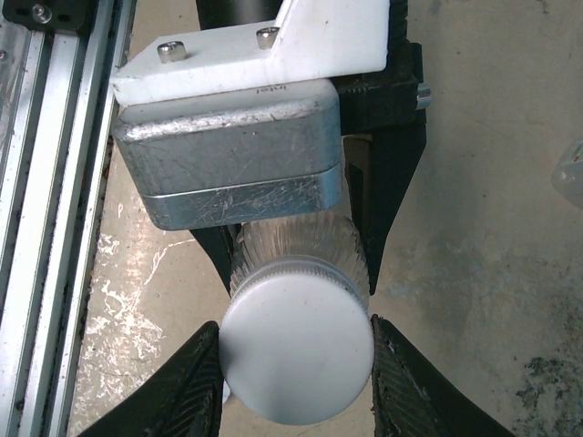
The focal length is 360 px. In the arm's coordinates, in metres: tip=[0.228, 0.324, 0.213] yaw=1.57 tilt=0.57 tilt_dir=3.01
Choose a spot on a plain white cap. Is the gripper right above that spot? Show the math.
Plain white cap: at (295, 354)
Going straight down, the gripper lands at: (297, 338)
Offset right in the picture ≈ -0.001 m
Offset up in the picture ≈ -0.002 m
Picture right, in the arm's axes = (cos(yaw), sin(yaw)) = (cos(1.57), sin(1.57)) = (0.001, 1.000)
Picture up, in the arm's axes = (-sin(yaw), cos(yaw)) = (-1.000, 0.001)
Move = offset right × picture right + offset up × picture up = -0.001 × (0.001, 1.000) + (-0.002) × (-1.000, 0.001) = (0.002, -0.001) m
Target = tip + move = (0.228, 0.324) + (0.002, -0.001) = (0.230, 0.323) m
Length of the move = √(0.002² + (-0.001)²) = 0.002 m
Lined up (within 0.02 m)? 0.002 < 0.02, so yes
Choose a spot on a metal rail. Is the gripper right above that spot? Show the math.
Metal rail: at (55, 183)
Going straight down, the gripper lands at: (297, 338)
Offset right in the picture ≈ -0.190 m
Offset up in the picture ≈ 0.079 m
Picture right, in the arm's axes = (cos(yaw), sin(yaw)) = (cos(1.57), sin(1.57)) = (0.001, 1.000)
Picture up, in the arm's axes = (-sin(yaw), cos(yaw)) = (-1.000, 0.001)
Move = offset right × picture right + offset up × picture up = -0.190 × (0.001, 1.000) + 0.079 × (-1.000, 0.001) = (-0.079, -0.190) m
Target = tip + move = (0.228, 0.324) + (-0.079, -0.190) = (0.149, 0.134) m
Length of the move = √((-0.079)² + (-0.190)²) = 0.206 m
Lined up (within 0.02 m)? 0.206 ≥ 0.02, so no
